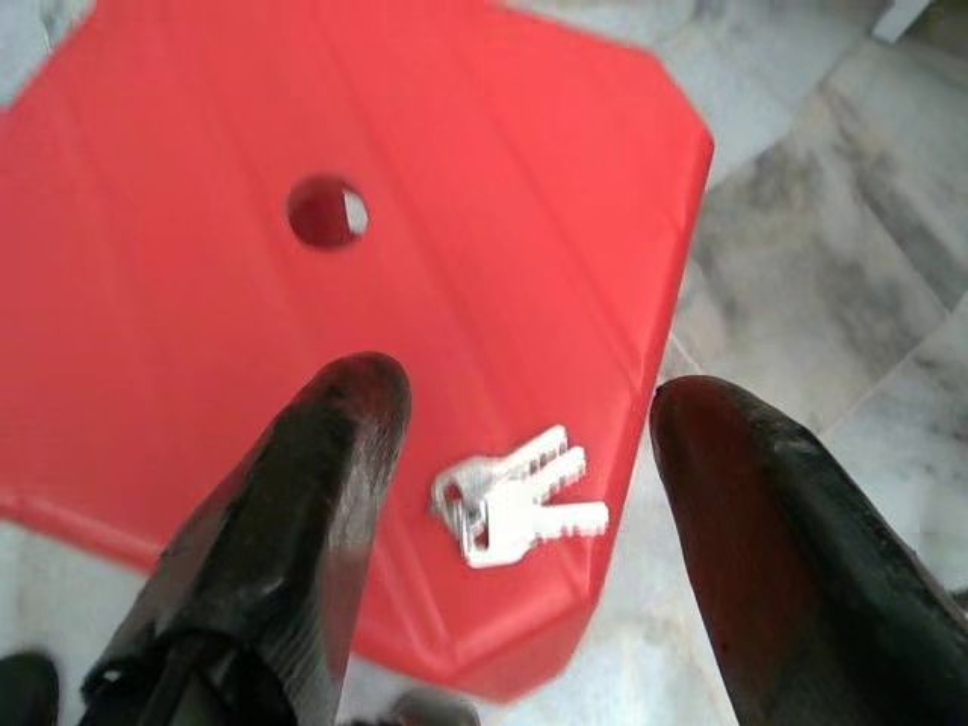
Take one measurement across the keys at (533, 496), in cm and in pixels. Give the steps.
True size ≈ 4.5 cm
Edge pixels: (449, 530), (580, 478)
Apparent size = √((580 - 449)² + (530 - 478)²) = 141 px
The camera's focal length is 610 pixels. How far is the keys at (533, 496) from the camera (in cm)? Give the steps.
Distance from the camera = focal length × true size / apparent size = 610 × 4.5 / 141 = 19.5 cm
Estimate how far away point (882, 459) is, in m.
0.675
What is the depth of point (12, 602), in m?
0.549
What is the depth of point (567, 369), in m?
0.218
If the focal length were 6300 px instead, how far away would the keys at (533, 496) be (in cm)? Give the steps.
Distance from the camera = focal length × true size / apparent size = 6300 × 4.5 / 141 = 201.1 cm
